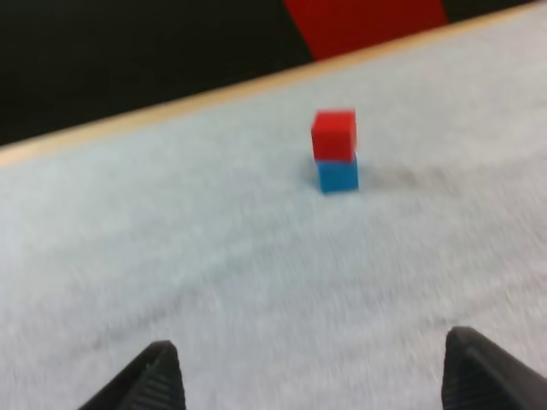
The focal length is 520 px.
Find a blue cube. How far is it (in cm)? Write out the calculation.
Pixel: (337, 174)
Edges: (318, 178), (357, 174)
Size in the image = sqrt((357 - 318)**2 + (178 - 174)**2) = 39 px
Actual size ~ 4.0 cm
Distance = focal length * actual size / size in the image = 520 * 4.0 / 39 = 53.3 cm
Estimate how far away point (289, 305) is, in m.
0.44
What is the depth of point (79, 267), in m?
0.51
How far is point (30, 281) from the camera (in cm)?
50.2
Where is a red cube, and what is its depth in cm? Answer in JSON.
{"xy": [333, 135], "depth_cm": 49.9}
